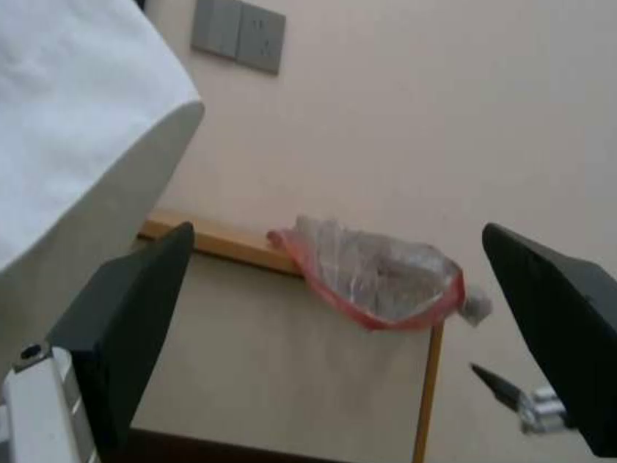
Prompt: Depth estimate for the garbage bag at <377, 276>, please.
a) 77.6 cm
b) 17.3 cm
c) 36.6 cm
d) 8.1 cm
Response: c)

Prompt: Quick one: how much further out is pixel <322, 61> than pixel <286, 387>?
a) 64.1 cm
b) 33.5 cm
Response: b)

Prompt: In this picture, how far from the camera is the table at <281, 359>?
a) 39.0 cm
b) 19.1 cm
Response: a)

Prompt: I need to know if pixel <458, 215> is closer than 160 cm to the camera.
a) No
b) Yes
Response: b)

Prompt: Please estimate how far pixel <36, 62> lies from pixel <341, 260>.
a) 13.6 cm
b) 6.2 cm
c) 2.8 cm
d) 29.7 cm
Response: d)

